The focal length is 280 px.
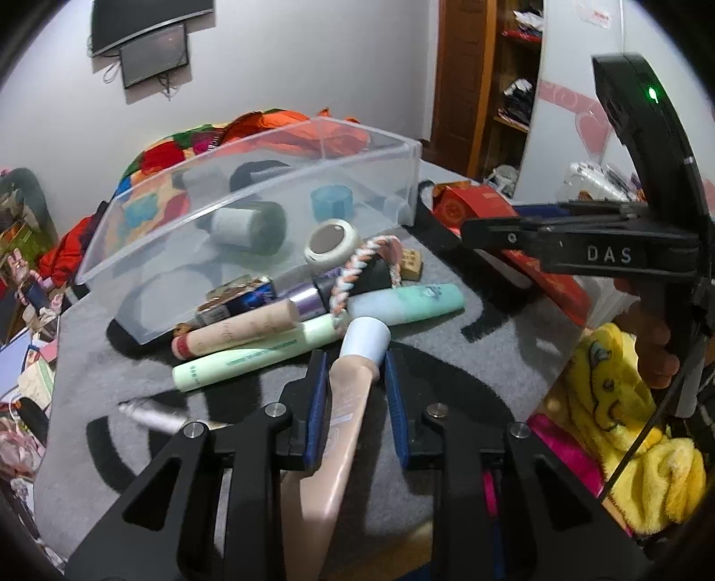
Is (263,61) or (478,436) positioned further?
(263,61)

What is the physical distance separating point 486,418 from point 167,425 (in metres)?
0.171

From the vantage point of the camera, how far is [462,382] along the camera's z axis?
13.0 centimetres

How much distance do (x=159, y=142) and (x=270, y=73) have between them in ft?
3.524

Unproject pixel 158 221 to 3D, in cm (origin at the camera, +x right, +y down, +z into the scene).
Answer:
(-21.9, -7.3, 23.7)

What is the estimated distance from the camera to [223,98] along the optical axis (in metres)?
1.228

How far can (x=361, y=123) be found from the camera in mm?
1912

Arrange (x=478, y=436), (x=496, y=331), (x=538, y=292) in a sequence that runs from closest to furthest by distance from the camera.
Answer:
(x=478, y=436) < (x=496, y=331) < (x=538, y=292)

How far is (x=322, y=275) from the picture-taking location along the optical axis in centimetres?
15.9

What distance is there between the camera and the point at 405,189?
215mm

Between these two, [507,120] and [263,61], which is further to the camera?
[263,61]

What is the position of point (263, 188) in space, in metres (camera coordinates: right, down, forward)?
(-0.055, -0.058, 0.147)

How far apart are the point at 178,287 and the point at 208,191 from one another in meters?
0.158

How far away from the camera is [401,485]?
9.5cm

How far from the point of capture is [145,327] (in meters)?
0.148

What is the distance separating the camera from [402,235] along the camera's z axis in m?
0.229

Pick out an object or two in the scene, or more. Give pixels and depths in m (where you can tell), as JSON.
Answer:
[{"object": "grey blanket", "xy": [491, 357], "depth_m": 0.139}, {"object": "tape roll", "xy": [330, 241], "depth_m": 0.182}, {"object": "pale blue cap", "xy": [366, 340], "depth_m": 0.117}, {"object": "green tube", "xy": [250, 357], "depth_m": 0.133}, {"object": "braided ring", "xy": [362, 268]}, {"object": "clear plastic bin", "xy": [250, 223]}]

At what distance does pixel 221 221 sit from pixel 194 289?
5.1 centimetres
